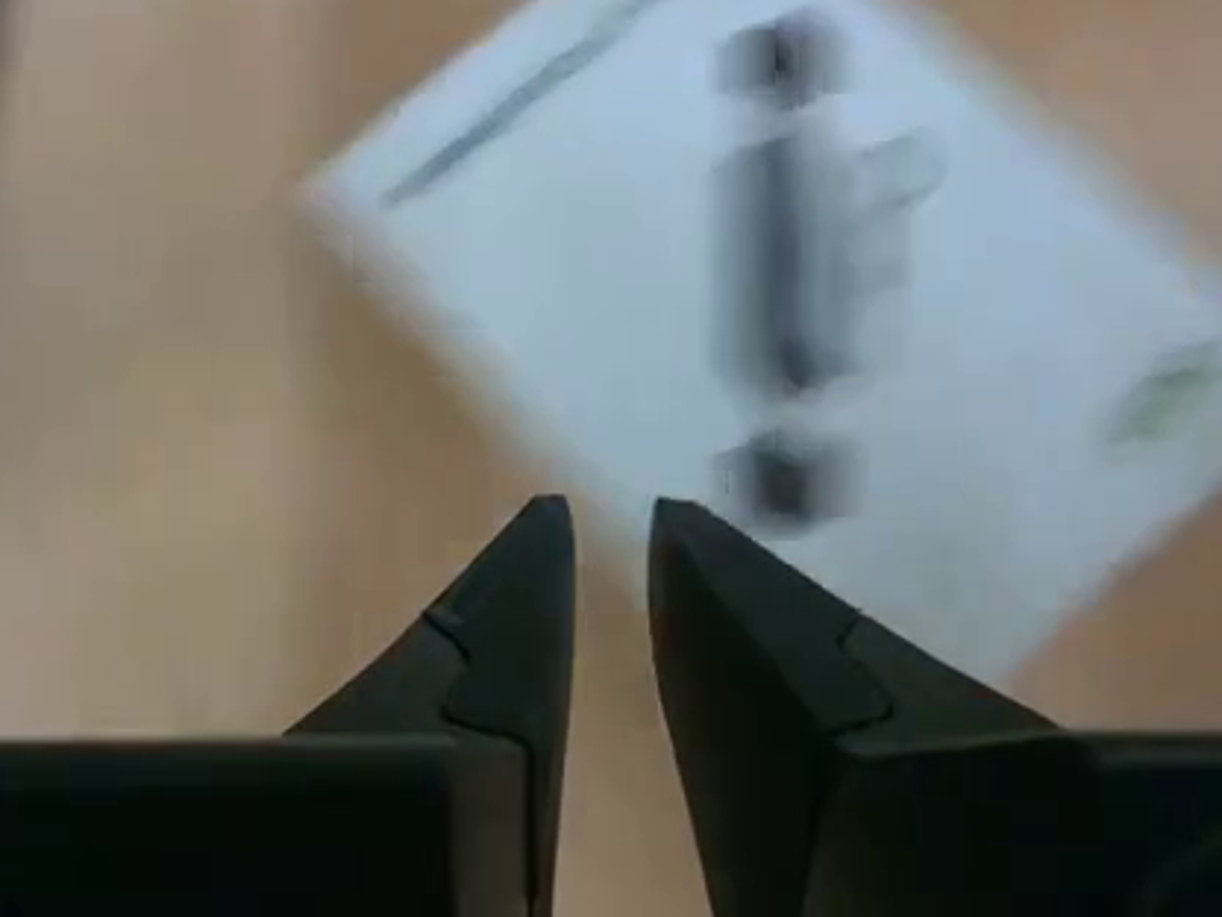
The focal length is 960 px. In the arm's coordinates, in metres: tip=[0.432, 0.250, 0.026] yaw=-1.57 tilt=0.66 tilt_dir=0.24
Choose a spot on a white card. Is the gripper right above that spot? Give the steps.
White card: at (1079, 386)
Going straight down, the gripper lands at: (646, 575)
Gap right in the picture: about 0.062 m
Gap up in the picture: about 0.026 m
Picture right, in the arm's axes = (cos(yaw), sin(yaw)) = (cos(-1.57), sin(-1.57)) = (0.001, -1.000)
Picture up, in the arm's axes = (-sin(yaw), cos(yaw)) = (1.000, 0.001)
Move = gap right * picture right + gap up * picture up = 0.062 * (0.001, -1.000) + 0.026 * (1.000, 0.001) = (0.026, -0.062) m
New position = tip + move = (0.432, 0.250) + (0.026, -0.062) = (0.458, 0.188) m
Distance to move = sqrt(0.026^2 + (-0.062)^2) = 0.067 m
Lined up (within 0.02 m)? 0.067 >= 0.02, so no
